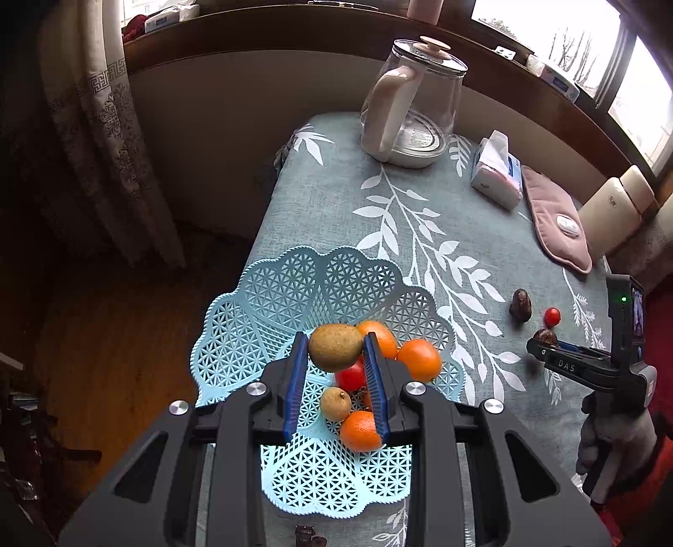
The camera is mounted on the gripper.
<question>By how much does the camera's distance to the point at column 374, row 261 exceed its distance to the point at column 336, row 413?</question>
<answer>The point at column 374, row 261 sits 4.3 centimetres further back.</answer>
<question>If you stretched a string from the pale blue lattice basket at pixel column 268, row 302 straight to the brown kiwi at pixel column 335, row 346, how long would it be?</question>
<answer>The distance is about 11.1 centimetres.</answer>
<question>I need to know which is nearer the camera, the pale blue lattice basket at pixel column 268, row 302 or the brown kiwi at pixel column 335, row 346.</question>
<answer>The nearer one is the brown kiwi.</answer>
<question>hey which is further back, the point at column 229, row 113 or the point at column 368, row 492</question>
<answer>The point at column 229, row 113 is more distant.</answer>
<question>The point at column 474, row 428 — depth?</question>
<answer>Maybe 6.2 centimetres.</answer>
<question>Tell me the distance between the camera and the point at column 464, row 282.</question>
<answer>About 28.9 centimetres.</answer>
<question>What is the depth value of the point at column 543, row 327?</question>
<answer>27.5 centimetres.</answer>
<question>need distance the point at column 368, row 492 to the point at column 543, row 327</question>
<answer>That's roughly 31.6 centimetres.</answer>
